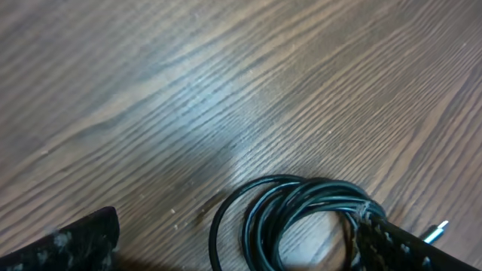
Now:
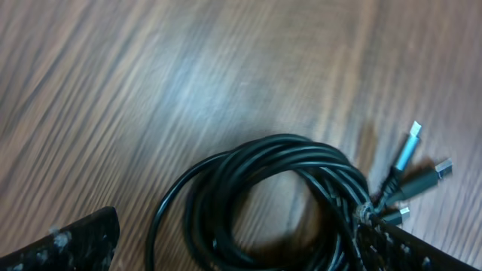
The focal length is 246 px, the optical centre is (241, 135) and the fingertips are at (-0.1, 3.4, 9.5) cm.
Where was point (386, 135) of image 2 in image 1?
[411, 219]
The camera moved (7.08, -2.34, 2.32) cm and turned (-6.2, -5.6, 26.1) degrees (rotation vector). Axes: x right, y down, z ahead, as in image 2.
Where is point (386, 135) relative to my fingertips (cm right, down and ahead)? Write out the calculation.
Match in image 1: (411, 219)
Lens distortion: small
Without the rotation = (411, 219) rotated by (6.2, 5.6, -26.1) degrees = (461, 103)
Shift in x = 461 - 386 = 75 px
Pixels from centre = 461 - 241 = 220 px
Depth = (focal length * move right - pixels from centre * move ahead) / shift = (246 * 7.08 - 220 * 2.32) / 75 = (1741.68 - 510.4) / 75 = 1231.28 / 75 = 16.4 cm
Right of the camera = (x - centre x) * depth / focal length = (386 - 241) * 16.4 / 246 = 9.7 cm
Down from the camera = (y - centre y) * depth / focal length = (135 - 135) * 16.4 / 246 = 0.0 cm
From the fingertips = (right, down, depth) - fingertips = (9.7, 0.0, 16.4) - (-0.1, 3.4, 9.5) = (9.8, -3.4, 6.9) cm
Between the fingers? no
